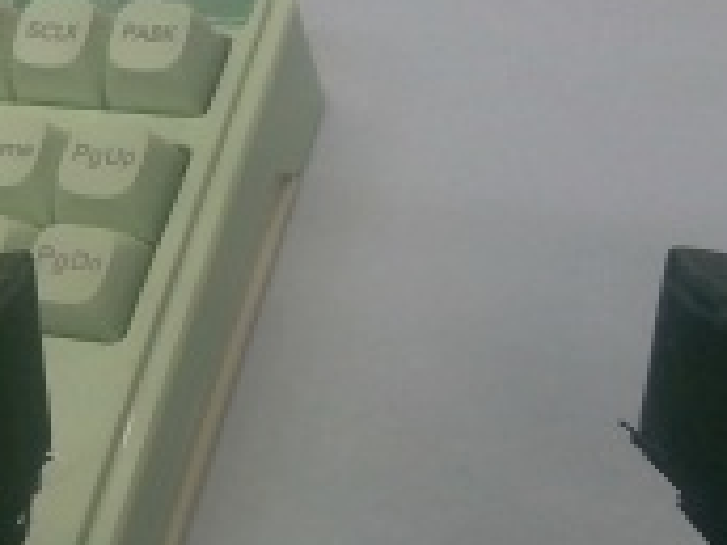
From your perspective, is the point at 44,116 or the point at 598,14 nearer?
the point at 44,116

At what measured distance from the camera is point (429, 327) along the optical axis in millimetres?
172

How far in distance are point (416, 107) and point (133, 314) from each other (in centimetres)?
8.7

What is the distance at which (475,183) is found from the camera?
0.190 metres

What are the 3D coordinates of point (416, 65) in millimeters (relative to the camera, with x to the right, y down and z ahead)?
(11, -46, 210)

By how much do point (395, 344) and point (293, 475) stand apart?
0.031 m

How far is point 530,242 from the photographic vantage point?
0.180 metres

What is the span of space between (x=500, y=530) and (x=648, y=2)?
0.127 metres

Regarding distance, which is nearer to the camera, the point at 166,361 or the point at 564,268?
the point at 166,361

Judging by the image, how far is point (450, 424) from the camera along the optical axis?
161 mm

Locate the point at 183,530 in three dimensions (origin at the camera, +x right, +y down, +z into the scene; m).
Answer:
(-0.030, 0.043, 0.149)

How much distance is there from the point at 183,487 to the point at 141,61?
0.239 ft

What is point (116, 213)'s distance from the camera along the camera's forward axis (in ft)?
0.481

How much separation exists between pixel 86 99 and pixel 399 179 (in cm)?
6.5

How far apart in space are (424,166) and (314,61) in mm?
41

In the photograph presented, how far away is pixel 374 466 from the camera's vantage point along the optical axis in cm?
15.7

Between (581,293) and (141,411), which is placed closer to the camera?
(141,411)

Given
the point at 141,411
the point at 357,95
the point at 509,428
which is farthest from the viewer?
the point at 357,95

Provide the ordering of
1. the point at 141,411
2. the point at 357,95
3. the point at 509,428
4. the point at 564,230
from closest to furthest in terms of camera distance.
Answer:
the point at 141,411
the point at 509,428
the point at 564,230
the point at 357,95

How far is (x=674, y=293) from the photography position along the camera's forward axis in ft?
0.315

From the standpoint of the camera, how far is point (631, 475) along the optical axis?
0.502 ft

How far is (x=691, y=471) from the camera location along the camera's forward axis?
0.095 metres

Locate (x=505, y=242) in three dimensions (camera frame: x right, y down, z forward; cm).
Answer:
(2.7, -0.6, 18.1)
